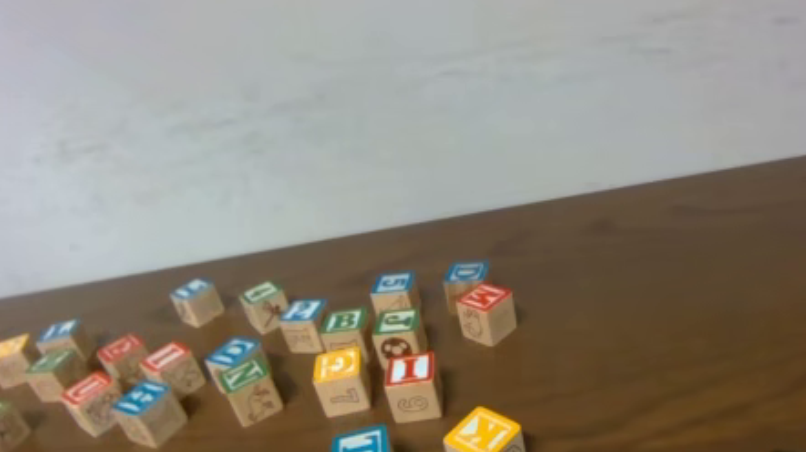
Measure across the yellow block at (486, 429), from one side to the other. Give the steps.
Real size ~ 2.7 cm
Edges: (464, 451), (501, 416)
Apparent size = sqrt((501 - 464)**2 + (451 - 416)**2) = 51 px
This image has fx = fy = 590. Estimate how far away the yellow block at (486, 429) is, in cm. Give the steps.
Distance = focal length * real size / apparent size = 590 * 2.7 / 51 = 31.2 cm
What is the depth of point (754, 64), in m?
0.533
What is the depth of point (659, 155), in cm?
58.1
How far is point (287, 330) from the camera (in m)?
0.445
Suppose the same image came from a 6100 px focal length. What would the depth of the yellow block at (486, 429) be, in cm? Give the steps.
Distance = focal length * real size / apparent size = 6100 * 2.7 / 51 = 322.9 cm
